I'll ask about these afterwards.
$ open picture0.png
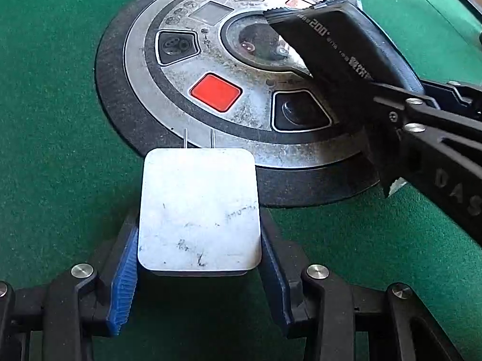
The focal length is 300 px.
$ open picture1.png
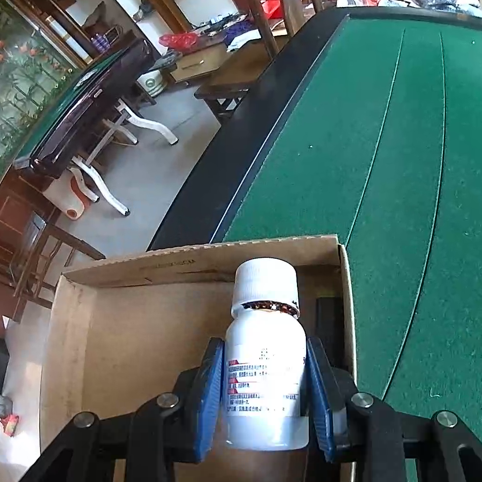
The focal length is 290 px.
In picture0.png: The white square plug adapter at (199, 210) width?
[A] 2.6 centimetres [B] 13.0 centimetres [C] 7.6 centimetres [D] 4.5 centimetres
D
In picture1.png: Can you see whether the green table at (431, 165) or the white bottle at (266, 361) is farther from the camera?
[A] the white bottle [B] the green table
B
